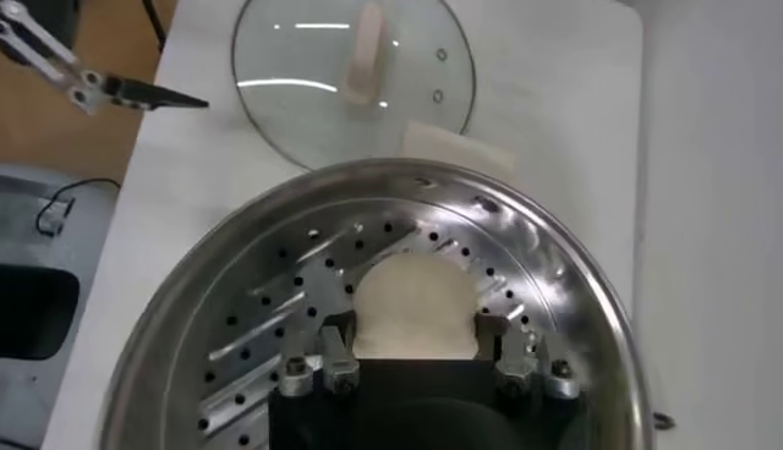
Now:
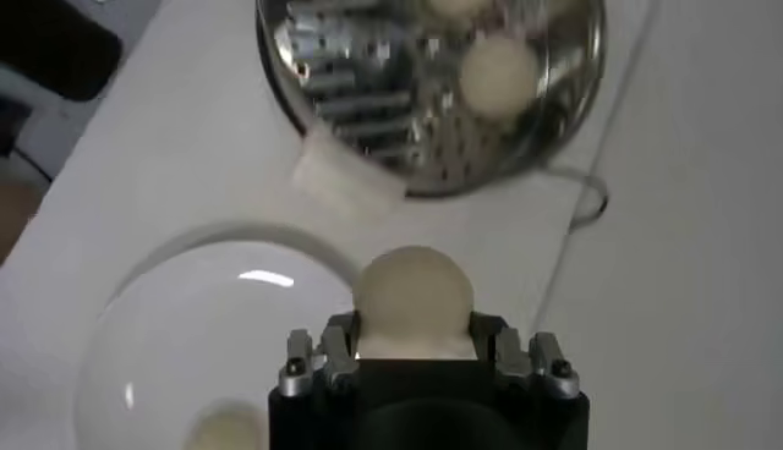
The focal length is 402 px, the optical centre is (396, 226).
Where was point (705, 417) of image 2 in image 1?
out of view
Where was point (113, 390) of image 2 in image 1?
out of view
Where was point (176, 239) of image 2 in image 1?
out of view
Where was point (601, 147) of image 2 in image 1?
[634, 308]
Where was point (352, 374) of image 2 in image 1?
on the gripper
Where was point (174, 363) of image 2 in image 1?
out of view
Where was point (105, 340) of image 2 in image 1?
out of view
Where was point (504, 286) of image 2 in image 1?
out of view
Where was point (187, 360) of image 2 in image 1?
out of view
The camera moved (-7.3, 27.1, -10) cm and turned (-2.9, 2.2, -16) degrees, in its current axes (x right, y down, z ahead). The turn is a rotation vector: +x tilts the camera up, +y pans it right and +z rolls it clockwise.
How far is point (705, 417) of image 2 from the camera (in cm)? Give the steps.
In image 1: out of view, so can't triangulate
Depth by eye ≈ 64.1 cm
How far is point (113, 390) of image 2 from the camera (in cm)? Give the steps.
In image 1: out of view, so can't triangulate
Depth by eye ≈ 41.6 cm
